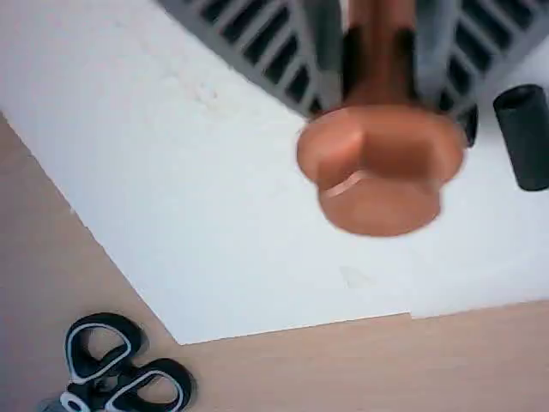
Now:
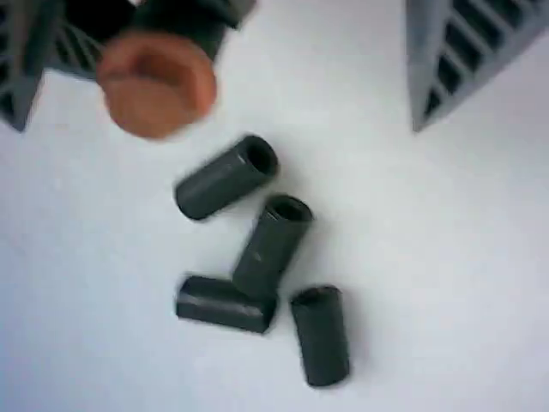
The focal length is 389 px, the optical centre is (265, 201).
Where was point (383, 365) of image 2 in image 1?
out of view
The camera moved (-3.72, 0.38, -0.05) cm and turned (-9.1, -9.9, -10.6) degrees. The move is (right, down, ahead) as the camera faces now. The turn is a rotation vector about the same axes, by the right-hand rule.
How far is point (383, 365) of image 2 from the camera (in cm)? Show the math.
Match in image 1: out of view, so can't triangulate
Depth by eye ≈ 25.0 cm
